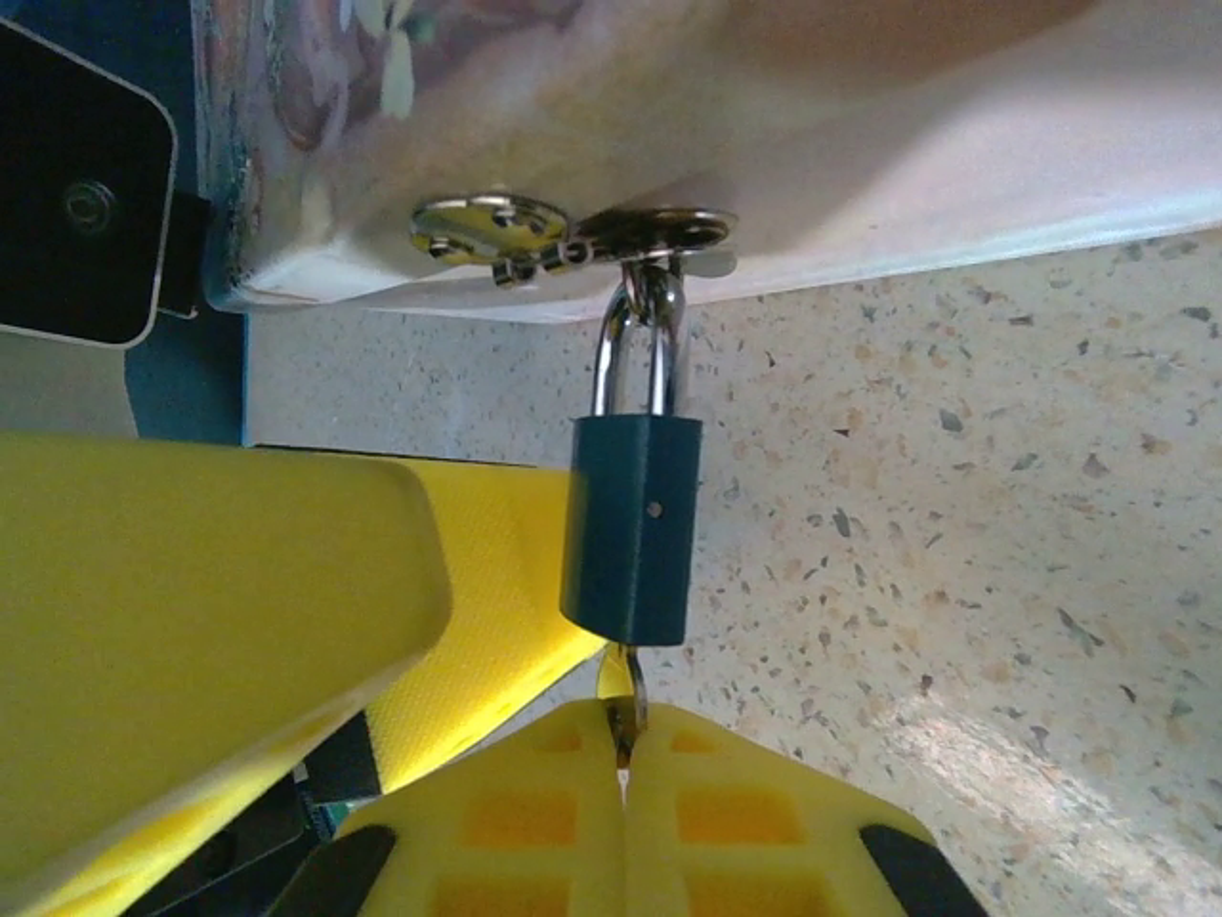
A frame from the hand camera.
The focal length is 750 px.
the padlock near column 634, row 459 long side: 4.4 cm
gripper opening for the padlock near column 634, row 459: 1.5 cm
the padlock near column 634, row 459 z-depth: 8.6 cm
